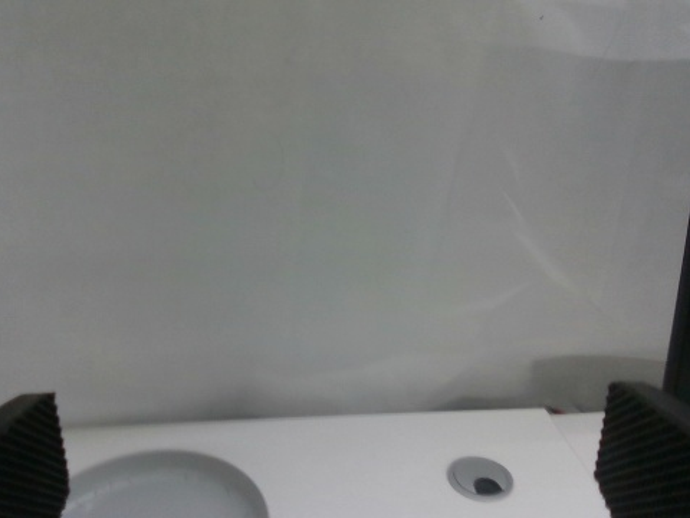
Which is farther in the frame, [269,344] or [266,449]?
[269,344]

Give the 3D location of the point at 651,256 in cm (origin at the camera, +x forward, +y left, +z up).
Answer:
(70.2, -32.1, 0.2)

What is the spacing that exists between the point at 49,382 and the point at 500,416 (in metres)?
0.445

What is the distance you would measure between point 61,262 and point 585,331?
1.771 feet

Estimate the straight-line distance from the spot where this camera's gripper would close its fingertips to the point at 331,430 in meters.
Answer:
0.525

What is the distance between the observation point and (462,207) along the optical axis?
2.068ft

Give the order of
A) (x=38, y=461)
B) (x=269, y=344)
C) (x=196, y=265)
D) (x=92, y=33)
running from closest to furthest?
(x=38, y=461), (x=92, y=33), (x=196, y=265), (x=269, y=344)

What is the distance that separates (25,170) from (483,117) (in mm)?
400

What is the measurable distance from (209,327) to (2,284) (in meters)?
0.185

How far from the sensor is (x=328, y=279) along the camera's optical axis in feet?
2.050

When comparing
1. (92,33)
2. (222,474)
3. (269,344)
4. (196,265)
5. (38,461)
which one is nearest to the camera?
(38,461)

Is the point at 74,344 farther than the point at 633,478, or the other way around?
the point at 74,344

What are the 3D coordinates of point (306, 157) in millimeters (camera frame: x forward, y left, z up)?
(574, 34, 90)

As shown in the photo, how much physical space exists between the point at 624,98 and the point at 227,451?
49.0cm

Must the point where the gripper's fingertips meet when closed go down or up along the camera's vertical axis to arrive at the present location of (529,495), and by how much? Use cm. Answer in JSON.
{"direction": "down", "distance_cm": 16.8}

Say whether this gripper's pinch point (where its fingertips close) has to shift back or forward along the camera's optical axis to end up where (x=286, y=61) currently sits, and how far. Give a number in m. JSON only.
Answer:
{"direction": "forward", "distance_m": 0.419}

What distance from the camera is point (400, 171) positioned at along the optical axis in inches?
23.61

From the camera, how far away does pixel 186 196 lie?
0.563 meters

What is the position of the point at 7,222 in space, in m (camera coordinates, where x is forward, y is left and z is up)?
(0.541, 0.286, 0.031)

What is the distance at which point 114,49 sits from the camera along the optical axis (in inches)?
20.00

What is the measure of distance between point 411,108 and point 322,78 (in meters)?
0.085

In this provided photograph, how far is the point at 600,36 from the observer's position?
23.32 inches

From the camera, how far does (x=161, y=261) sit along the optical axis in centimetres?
58.1

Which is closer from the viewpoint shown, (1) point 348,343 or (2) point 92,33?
(2) point 92,33

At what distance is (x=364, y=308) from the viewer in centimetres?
64.7

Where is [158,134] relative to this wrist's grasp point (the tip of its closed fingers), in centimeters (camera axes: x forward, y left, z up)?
(42.1, 15.7, 13.6)

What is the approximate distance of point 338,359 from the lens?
66.3 centimetres
